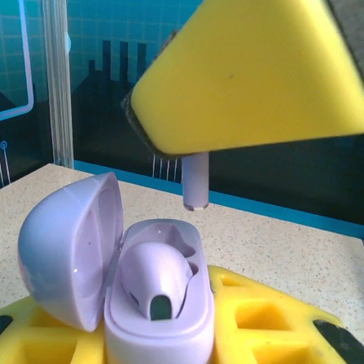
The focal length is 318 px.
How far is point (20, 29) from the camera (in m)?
0.650
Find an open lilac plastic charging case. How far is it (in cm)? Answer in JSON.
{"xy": [165, 331], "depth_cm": 5.7}
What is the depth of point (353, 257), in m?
0.522
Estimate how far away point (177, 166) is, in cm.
74.6
